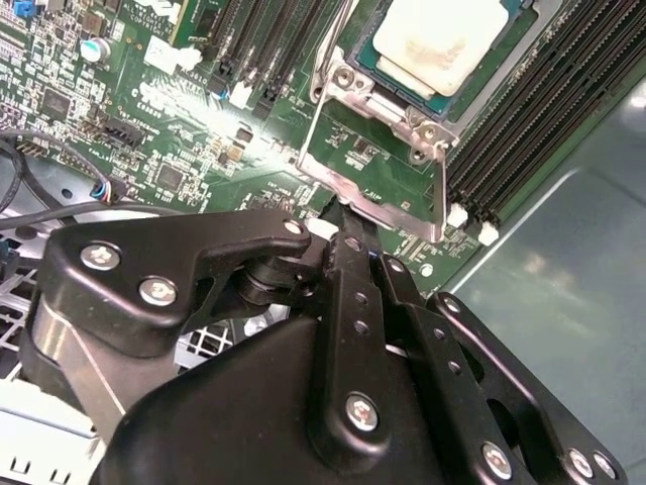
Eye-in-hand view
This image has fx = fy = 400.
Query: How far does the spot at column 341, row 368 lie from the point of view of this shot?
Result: 6.9 centimeters
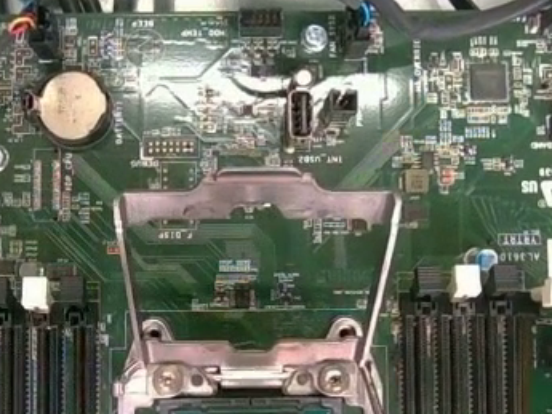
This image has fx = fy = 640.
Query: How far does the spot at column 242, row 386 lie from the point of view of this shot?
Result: 17.4 centimeters
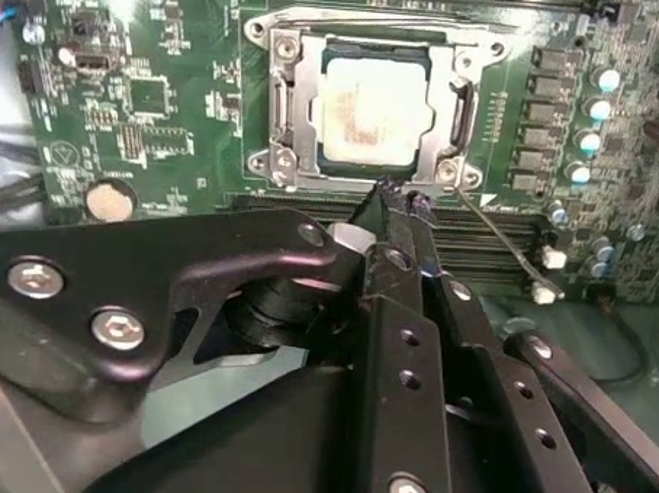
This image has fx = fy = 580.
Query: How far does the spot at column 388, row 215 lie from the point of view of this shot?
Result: 14.6 centimeters
